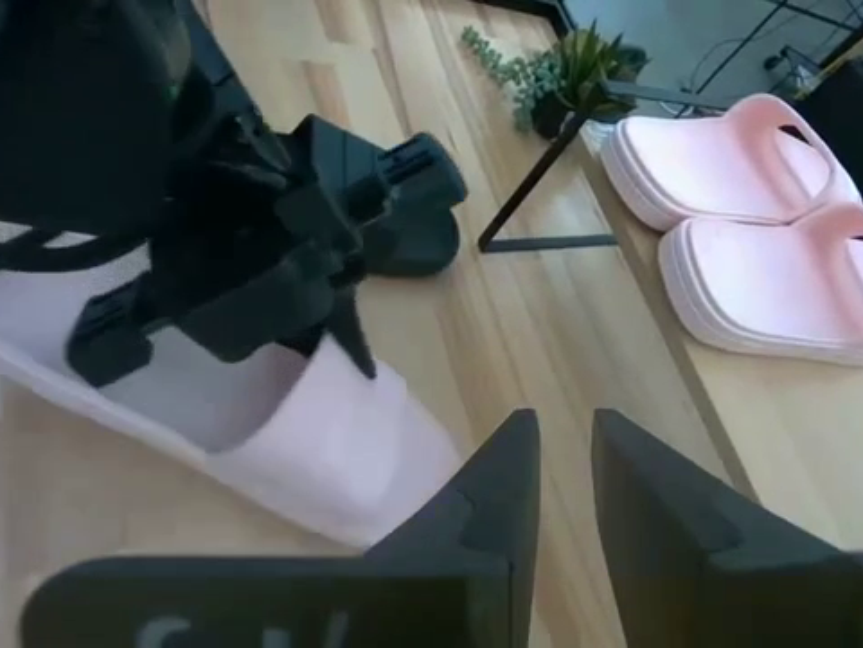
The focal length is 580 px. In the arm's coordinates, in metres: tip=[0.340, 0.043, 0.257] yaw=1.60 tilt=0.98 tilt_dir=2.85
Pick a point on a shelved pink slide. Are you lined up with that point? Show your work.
Shelved pink slide: pixel (795, 290)
Where the gripper would land if it went straight down: (330, 591)
Error right in the image ≈ 0.228 m
Error up in the image ≈ 0.166 m
Image right, in the arm's axes = (cos(yaw), sin(yaw)) = (cos(1.60), sin(1.60)) = (-0.029, 1.000)
Image up, in the arm's axes = (-sin(yaw), cos(yaw)) = (-1.000, -0.029)
Move = error right * image right + error up * image up = 0.228 * (-0.029, 1.000) + 0.166 * (-1.000, -0.029) = (-0.173, 0.223) m
New position = tip + move = (0.340, 0.043) + (-0.173, 0.223) = (0.167, 0.266) m
Distance to move = sqrt((-0.173)^2 + 0.223^2) = 0.282 m
Lined up (within 0.02 m)? 0.282 >= 0.02, so no
